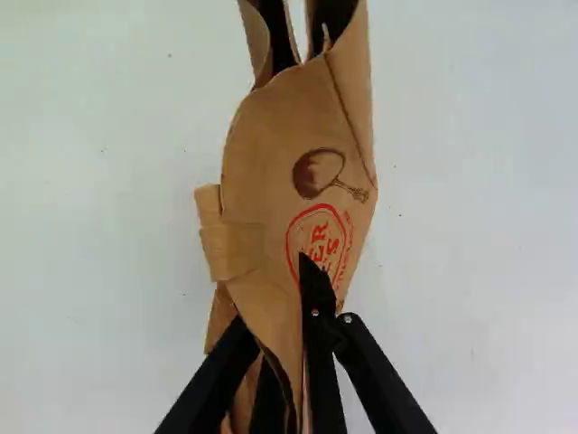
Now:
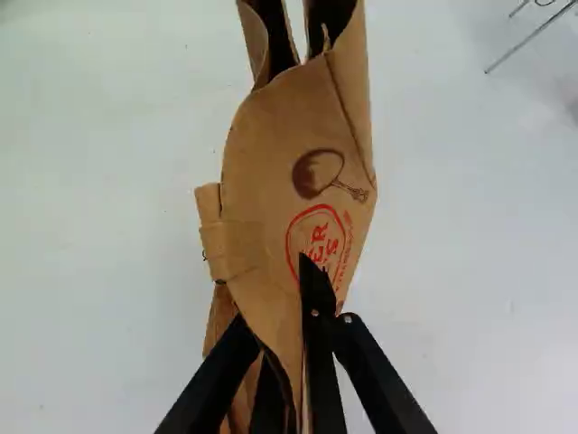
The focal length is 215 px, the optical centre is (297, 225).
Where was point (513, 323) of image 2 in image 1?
out of view
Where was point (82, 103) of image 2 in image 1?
out of view
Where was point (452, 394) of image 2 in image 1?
[499, 397]
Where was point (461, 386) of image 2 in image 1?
[511, 387]
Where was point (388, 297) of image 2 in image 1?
[428, 275]
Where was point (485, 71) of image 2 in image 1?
out of view
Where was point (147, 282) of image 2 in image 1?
[85, 256]
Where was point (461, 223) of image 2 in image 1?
[539, 170]
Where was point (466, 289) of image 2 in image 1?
[536, 265]
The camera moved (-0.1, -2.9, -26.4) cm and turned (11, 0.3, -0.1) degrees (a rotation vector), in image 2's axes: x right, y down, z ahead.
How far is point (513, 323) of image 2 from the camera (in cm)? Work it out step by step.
Match in image 1: out of view, so can't triangulate
Depth ~ 75.6 cm
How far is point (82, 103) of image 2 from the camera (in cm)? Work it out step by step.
Match in image 1: out of view, so can't triangulate
Depth ~ 95.3 cm
